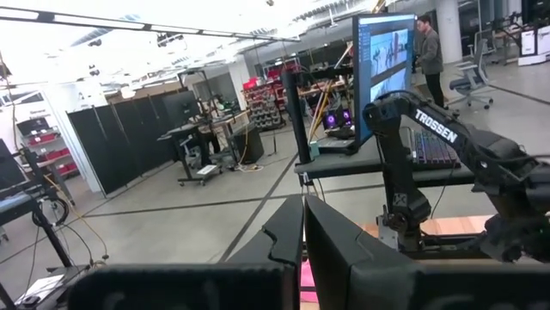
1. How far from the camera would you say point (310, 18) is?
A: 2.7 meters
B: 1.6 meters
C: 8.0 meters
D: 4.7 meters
D
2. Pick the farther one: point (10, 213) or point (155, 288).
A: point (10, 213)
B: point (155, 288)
A
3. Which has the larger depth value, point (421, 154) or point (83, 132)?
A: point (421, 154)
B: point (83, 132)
B
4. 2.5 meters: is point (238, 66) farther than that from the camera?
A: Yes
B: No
A
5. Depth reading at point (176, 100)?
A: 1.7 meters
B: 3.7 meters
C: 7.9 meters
B
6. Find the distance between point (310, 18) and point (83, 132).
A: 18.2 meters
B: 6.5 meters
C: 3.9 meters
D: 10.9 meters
C
